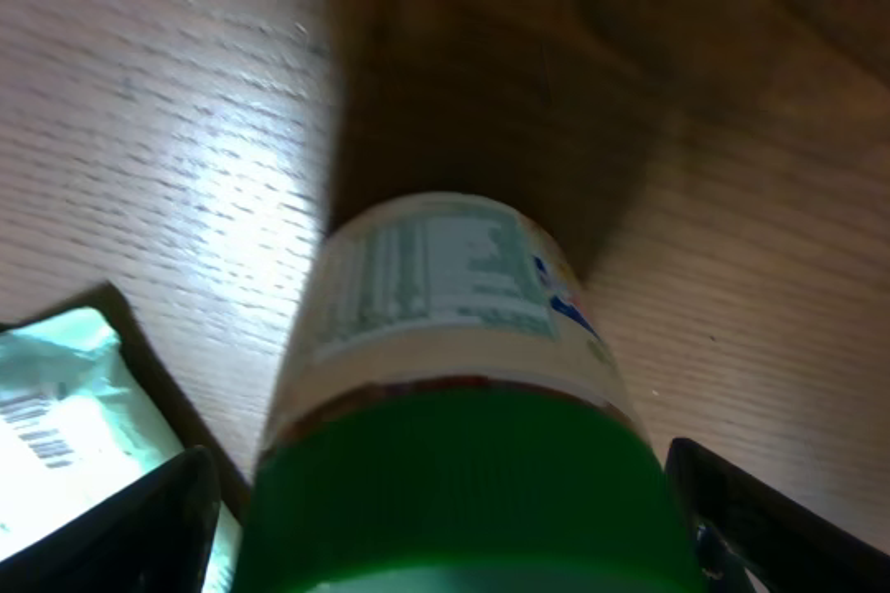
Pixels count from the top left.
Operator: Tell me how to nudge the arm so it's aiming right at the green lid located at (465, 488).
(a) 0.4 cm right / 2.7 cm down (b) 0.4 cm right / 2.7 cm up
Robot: b
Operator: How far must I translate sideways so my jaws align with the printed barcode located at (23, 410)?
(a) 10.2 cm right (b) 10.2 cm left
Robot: b
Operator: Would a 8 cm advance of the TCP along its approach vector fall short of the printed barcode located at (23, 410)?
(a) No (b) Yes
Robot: a
